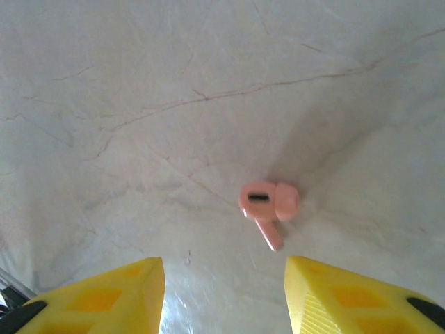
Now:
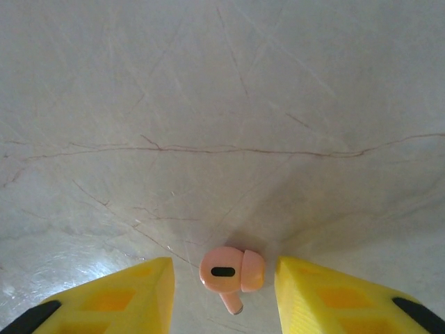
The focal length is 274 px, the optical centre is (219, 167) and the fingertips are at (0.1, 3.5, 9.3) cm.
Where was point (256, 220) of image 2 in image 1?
[287, 152]
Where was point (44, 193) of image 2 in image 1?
[124, 156]
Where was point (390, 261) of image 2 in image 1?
[419, 176]
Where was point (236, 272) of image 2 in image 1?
[270, 198]
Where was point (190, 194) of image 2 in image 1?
[232, 136]
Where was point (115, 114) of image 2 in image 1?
[173, 76]
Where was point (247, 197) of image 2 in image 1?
[277, 130]
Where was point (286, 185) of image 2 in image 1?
[310, 111]
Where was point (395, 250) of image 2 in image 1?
[423, 161]
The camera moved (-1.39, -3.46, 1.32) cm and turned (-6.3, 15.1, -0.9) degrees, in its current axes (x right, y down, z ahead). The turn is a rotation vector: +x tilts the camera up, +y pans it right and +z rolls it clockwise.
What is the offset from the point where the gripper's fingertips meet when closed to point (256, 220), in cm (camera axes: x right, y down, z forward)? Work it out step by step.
Same point in image 1: (287, 152)
Lens distortion: small
Without the rotation = (287, 152) rotated by (6.3, -15.1, 0.9) degrees = (214, 123)
Shift in y = 123 - 220 = -97 px
Pixels from centre = 123 - 167 = -44 px
Depth = (focal length · move down - pixels from centre · move ahead) / shift = (274 · (-3.46) - (-44) · 1.32) / (-97) = (-948.04 - (-58.08)) / (-97) = -889.96 / (-97) = 9.2 cm
Right of the camera = (x - centre x) · depth / focal length = (256 - 219) · 9.2 / 274 = 1.2 cm
Down from the camera = (y - centre y) · depth / focal length = (220 - 167) · 9.2 / 274 = 1.8 cm
Offset = (right, down, depth) - fingertips = (1.2, 1.8, 9.2) - (0.1, 3.5, 9.3) = (1.1, -1.7, -0.1) cm
If I closed now, would that point be between the fingertips? maybe
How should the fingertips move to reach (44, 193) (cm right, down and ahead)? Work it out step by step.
Same point in image 1: (124, 156)
Lens distortion: small
Without the rotation = (124, 156) rotated by (6.3, -15.1, 0.9) degrees = (31, 119)
Shift in y = 119 - 193 = -74 px
Pixels from centre = 119 - 167 = -48 px
Depth = (focal length · move down - pixels from centre · move ahead) / shift = (274 · (-3.46) - (-48) · 1.32) / (-74) = (-948.04 - (-63.36)) / (-74) = -884.68 / (-74) = 12.0 cm
Right of the camera = (x - centre x) · depth / focal length = (44 - 219) · 12.0 / 274 = -7.7 cm
Down from the camera = (y - centre y) · depth / focal length = (193 - 167) · 12.0 / 274 = 1.1 cm
Offset = (right, down, depth) - fingertips = (-7.7, 1.1, 12.0) - (0.1, 3.5, 9.3) = (-7.8, -2.4, 2.7) cm
If I closed now, would that point be between the fingertips? no
